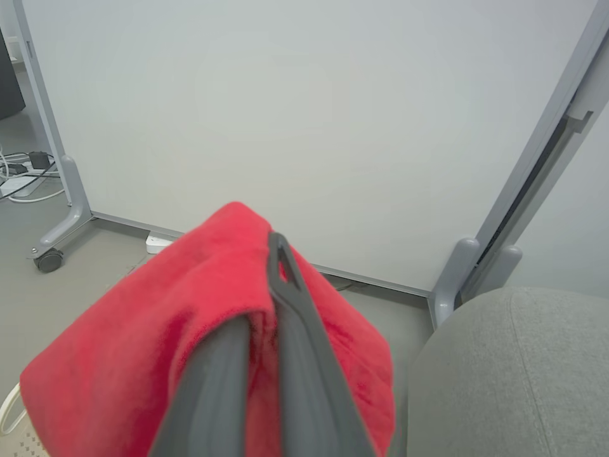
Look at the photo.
| the spot at (582, 112) distance to camera | 48.7 cm |
| the spot at (13, 396) or the spot at (582, 134) in front | the spot at (13, 396) |
| the spot at (549, 99) vs the spot at (420, 302) closest | the spot at (549, 99) |
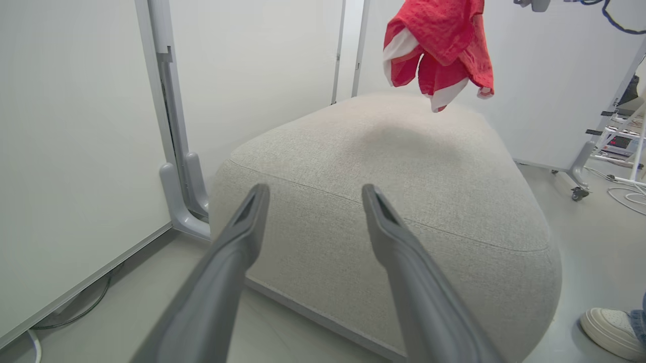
| the spot at (136, 309) distance to camera | 51.0 cm |
| the spot at (313, 350) or the spot at (506, 75) in front | the spot at (313, 350) |
| the spot at (257, 44) vs the spot at (174, 35) closest | the spot at (174, 35) |
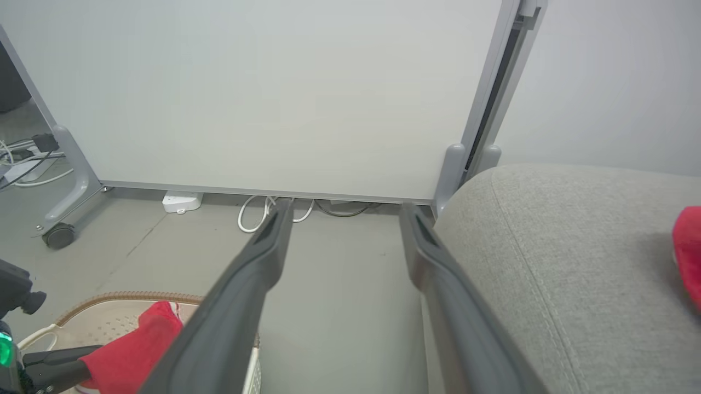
| the spot at (147, 267) distance to camera | 59.0 cm |
| the spot at (48, 174) or the spot at (158, 179) in front | the spot at (158, 179) |
| the spot at (167, 90) vs the spot at (495, 299) closest | the spot at (495, 299) |
